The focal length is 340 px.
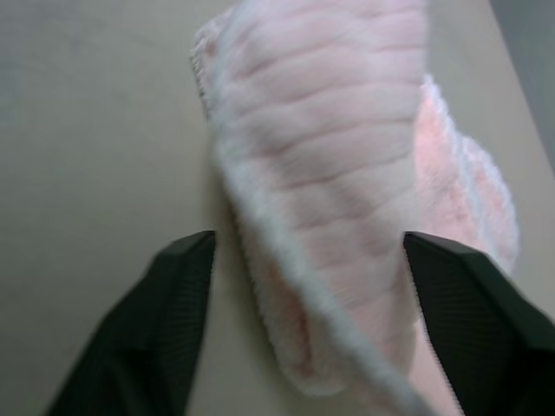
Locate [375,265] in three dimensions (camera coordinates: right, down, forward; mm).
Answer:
(29, 16, 95)

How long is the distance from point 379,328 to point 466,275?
0.107 feet

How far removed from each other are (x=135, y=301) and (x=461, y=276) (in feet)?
0.219

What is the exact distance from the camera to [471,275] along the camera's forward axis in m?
0.070

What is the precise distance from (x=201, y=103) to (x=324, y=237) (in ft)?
0.226

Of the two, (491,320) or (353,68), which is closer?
(491,320)

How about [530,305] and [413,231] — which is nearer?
[530,305]

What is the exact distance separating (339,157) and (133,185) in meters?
0.063

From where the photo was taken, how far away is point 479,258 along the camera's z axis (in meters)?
0.076

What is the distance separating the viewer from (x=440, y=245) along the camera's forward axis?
83 mm

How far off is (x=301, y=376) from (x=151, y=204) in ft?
0.234

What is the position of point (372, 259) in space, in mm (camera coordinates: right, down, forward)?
(27, 14, 94)

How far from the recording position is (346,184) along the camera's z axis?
9.4 centimetres

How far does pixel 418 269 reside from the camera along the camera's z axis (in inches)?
3.47

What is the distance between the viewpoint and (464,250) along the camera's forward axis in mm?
79

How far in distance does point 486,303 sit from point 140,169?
0.324 ft

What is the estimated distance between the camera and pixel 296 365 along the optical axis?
0.106m

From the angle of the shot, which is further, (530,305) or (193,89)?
(193,89)

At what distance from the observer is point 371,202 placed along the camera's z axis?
0.094 m

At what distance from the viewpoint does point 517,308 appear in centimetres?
6.3

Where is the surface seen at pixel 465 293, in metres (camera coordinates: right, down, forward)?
(0.040, 0.018, 0.071)
